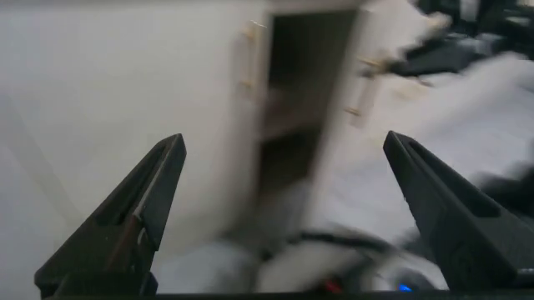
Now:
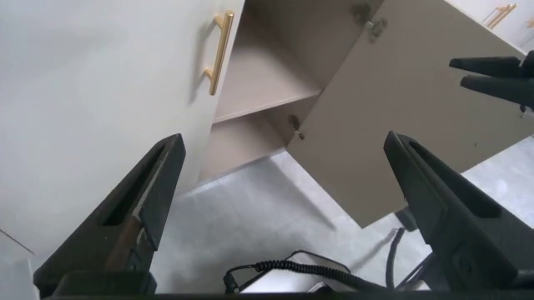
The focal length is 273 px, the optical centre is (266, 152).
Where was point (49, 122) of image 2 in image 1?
[124, 123]
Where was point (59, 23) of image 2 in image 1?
[136, 34]
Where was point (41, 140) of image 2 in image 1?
[118, 141]
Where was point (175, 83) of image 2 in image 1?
[218, 92]
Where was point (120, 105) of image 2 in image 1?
[176, 110]
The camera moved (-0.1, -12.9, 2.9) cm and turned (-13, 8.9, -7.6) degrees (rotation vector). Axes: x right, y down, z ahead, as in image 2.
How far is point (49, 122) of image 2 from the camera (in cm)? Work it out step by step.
Match in image 1: (124, 123)
Lens distortion: small
Without the rotation = (124, 123) rotated by (13, -8.9, 7.6) degrees = (64, 26)
Disparity in y = 26 - 122 = -96 px
Pixels from centre = 26 - 152 = -126 px
Depth = (focal length * move down - pixels from centre * move ahead) / disparity = (273 * (-12.9) - (-126) * 2.9) / (-96) = (-3521.7 - (-365.4)) / (-96) = -3156.3 / (-96) = 32.9 cm
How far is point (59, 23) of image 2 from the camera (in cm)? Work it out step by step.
Match in image 1: (136, 34)
Lens distortion: small
Without the rotation = (136, 34) rotated by (13, -8.9, 7.6) degrees = (79, -91)
Disparity in y = -91 - 23 = -114 px
Pixels from centre = -91 - 152 = -243 px
Depth = (focal length * move down - pixels from centre * move ahead) / disparity = (273 * (-12.9) - (-243) * 2.9) / (-114) = (-3521.7 - (-704.7)) / (-114) = -2817 / (-114) = 24.7 cm
